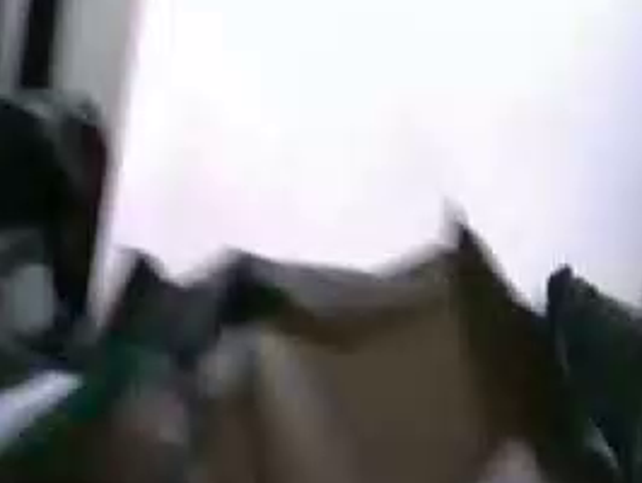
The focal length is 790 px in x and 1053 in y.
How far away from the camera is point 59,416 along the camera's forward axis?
0.239 m

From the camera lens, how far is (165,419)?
245 mm

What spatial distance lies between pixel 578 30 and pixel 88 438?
0.443 metres

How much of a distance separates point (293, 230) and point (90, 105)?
0.523m

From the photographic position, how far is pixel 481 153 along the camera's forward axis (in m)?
0.619

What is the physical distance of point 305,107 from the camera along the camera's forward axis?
0.723m

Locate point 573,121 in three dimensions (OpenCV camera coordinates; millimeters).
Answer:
(164, -59, 580)

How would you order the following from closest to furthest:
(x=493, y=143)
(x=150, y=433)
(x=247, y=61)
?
(x=150, y=433) → (x=493, y=143) → (x=247, y=61)

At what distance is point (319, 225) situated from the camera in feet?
2.332

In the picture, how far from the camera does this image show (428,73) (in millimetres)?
648

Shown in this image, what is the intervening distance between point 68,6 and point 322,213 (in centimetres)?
68.9

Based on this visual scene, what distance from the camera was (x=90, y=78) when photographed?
1158 mm

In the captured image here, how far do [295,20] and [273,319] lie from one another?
1.633 ft

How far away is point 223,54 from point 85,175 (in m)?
0.304

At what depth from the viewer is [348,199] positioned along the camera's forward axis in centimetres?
69.3

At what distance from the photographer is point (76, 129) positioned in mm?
1060

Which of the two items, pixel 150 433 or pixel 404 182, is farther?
pixel 404 182

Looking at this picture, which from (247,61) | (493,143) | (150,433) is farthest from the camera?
(247,61)

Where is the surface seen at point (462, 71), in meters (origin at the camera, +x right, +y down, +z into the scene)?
(0.101, -0.095, 0.630)

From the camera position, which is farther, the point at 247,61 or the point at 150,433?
the point at 247,61

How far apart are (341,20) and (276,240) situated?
0.157 meters

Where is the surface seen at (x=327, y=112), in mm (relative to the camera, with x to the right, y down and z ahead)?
(2, -84, 707)
